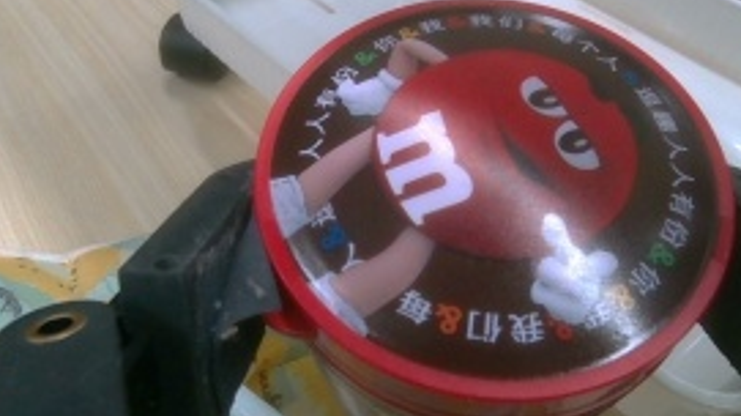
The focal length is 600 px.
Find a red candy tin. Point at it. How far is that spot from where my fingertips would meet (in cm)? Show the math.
Where the fingertips would meet: at (469, 187), depth ≈ 11.2 cm
Red candy tin: at (493, 209), depth ≈ 7.7 cm
Ahead = object depth − fingertip depth = 7.7 − 11.2 = -3.5 cm
Right of the fingertips ≈ 0.0 cm
Down from the fingertips ≈ 0.1 cm
Distance = √(ahead² + right² + down²) = √((-3.5)² + 0.0² + 0.1²) = 3.5 cm
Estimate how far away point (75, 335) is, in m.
0.06
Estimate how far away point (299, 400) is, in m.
0.20
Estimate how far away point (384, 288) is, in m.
0.07
